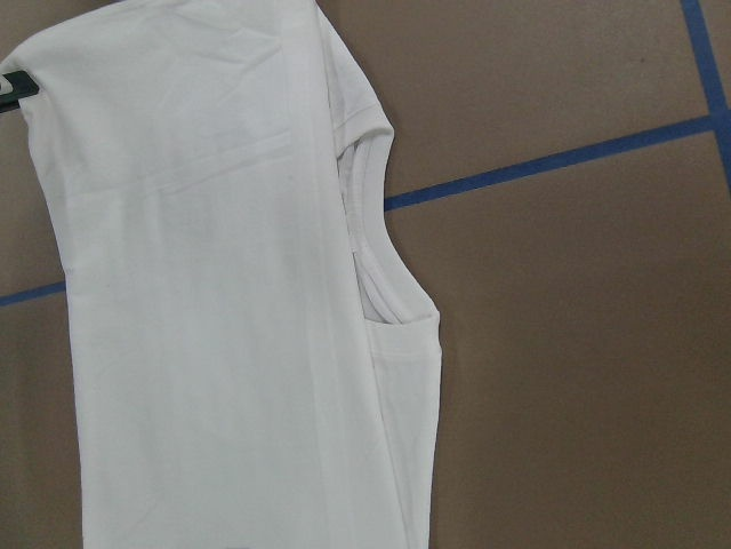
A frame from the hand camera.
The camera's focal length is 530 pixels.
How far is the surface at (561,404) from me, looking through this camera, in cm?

approx. 33.5 centimetres

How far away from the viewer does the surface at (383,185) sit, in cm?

approx. 39.8 centimetres

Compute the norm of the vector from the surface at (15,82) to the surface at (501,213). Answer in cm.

approx. 48.8 centimetres

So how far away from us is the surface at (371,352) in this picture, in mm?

approx. 382 millimetres

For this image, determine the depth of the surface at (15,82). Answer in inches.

approx. 20.4 inches

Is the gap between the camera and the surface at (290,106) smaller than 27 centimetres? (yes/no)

no

